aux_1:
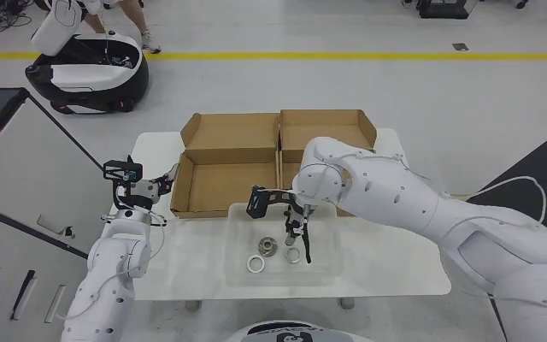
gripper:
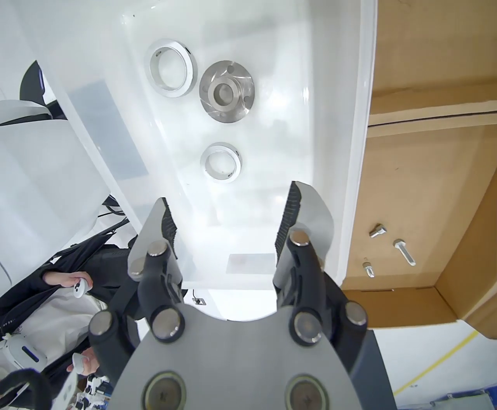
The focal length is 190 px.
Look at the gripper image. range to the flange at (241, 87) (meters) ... 0.17
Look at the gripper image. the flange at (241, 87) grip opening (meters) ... 0.06
